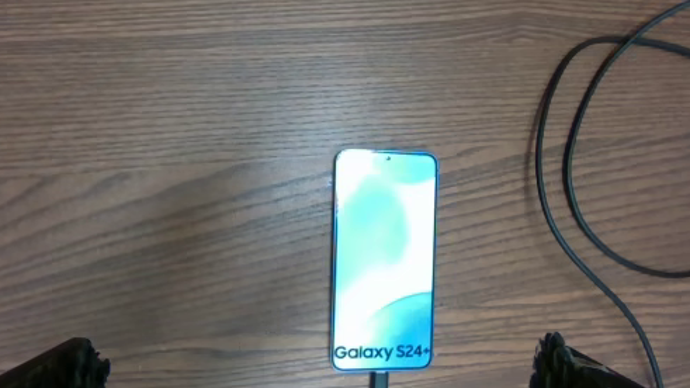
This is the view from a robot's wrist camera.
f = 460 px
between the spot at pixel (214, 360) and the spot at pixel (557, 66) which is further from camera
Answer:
The spot at pixel (557, 66).
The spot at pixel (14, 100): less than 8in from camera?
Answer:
No.
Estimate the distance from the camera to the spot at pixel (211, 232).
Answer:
12.4in.
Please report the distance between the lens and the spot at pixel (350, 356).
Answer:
12.7in.
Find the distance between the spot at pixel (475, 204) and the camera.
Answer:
13.9in.
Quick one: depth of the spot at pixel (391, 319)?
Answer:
13.0in.
